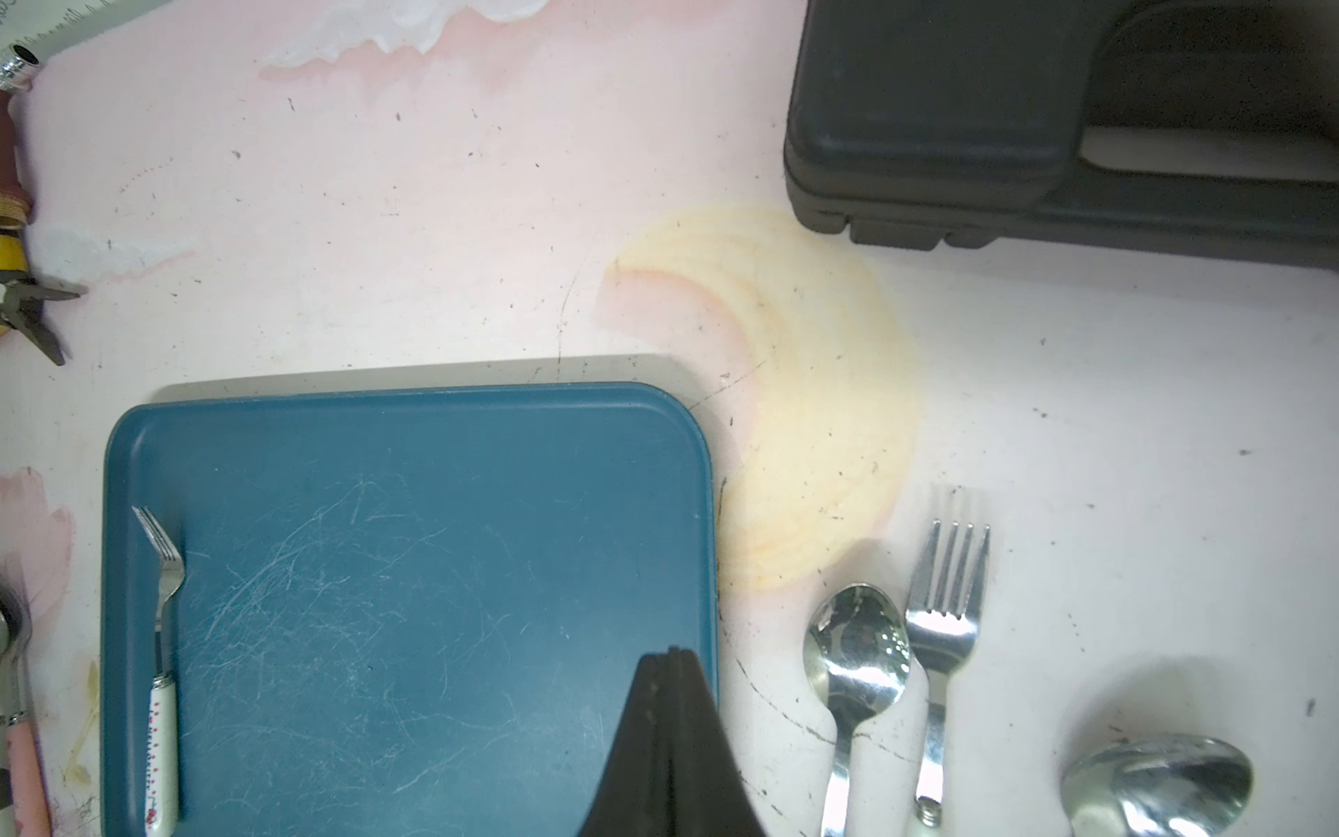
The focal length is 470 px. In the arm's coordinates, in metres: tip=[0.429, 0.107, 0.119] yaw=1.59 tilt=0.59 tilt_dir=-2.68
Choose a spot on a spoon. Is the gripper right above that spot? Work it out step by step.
Spoon: pixel (858, 645)
Where the gripper would land: (733, 562)
Error right in the image ≈ 0.045 m
Error up in the image ≈ -0.018 m
Image right, in the arm's axes = (cos(yaw), sin(yaw)) = (cos(1.59), sin(1.59)) = (-0.019, 1.000)
Image up, in the arm's axes = (-sin(yaw), cos(yaw)) = (-1.000, -0.019)
Move = error right × image right + error up × image up = 0.045 × (-0.019, 1.000) + (-0.018) × (-1.000, -0.019) = (0.017, 0.045) m
New position = tip + move = (0.429, 0.107) + (0.017, 0.045) = (0.446, 0.152) m
Distance to move = √(0.017² + 0.045²) = 0.048 m
Lined up (within 0.02 m)? 0.048 ≥ 0.02, so no
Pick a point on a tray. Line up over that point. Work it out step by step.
Tray: pixel (406, 508)
Where the gripper would land: (733, 562)
Error right in the image ≈ -0.164 m
Error up in the image ≈ 0.013 m
Image right, in the arm's axes = (cos(yaw), sin(yaw)) = (cos(1.59), sin(1.59)) = (-0.019, 1.000)
Image up, in the arm's axes = (-sin(yaw), cos(yaw)) = (-1.000, -0.019)
Move = error right × image right + error up × image up = -0.164 × (-0.019, 1.000) + 0.013 × (-1.000, -0.019) = (-0.010, -0.164) m
New position = tip + move = (0.429, 0.107) + (-0.010, -0.164) = (0.419, -0.057) m
Distance to move = √((-0.010)² + (-0.164)²) = 0.164 m
Lined up already (within 0.02 m)? 0.164 ≥ 0.02, so no
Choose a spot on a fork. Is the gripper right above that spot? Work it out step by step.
Fork: pixel (164, 725)
Where the gripper would land: (733, 562)
Error right in the image ≈ -0.331 m
Error up in the image ≈ -0.112 m
Image right, in the arm's axes = (cos(yaw), sin(yaw)) = (cos(1.59), sin(1.59)) = (-0.019, 1.000)
Image up, in the arm's axes = (-sin(yaw), cos(yaw)) = (-1.000, -0.019)
Move = error right × image right + error up × image up = -0.331 × (-0.019, 1.000) + (-0.112) × (-1.000, -0.019) = (0.118, -0.329) m
New position = tip + move = (0.429, 0.107) + (0.118, -0.329) = (0.547, -0.222) m
Distance to move = √(0.118² + (-0.329)²) = 0.350 m
Lined up (within 0.02 m)? 0.350 ≥ 0.02, so no
